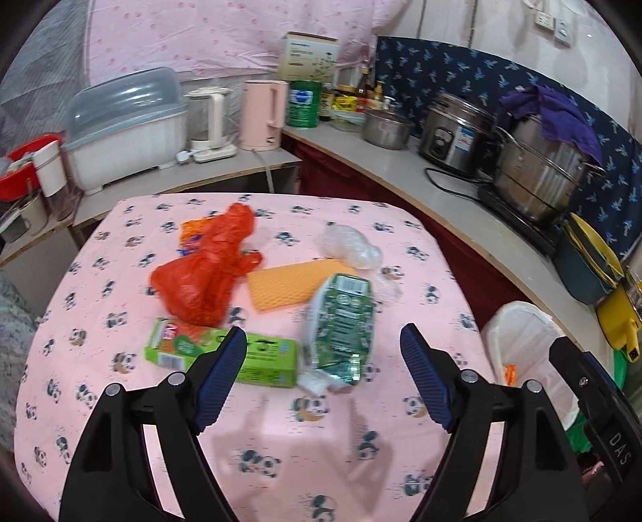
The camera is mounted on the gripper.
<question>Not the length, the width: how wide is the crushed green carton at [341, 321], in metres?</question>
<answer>0.072 metres</answer>
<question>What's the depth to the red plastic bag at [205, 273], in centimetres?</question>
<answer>24.5 centimetres</answer>
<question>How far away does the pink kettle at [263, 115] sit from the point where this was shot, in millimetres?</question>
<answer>668 millimetres</answer>
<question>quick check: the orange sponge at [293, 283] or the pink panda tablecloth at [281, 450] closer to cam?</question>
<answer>the pink panda tablecloth</answer>
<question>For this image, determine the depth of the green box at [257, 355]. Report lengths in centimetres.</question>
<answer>21.7 centimetres</answer>
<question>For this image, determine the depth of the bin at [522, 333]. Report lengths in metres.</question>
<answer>0.355 metres</answer>
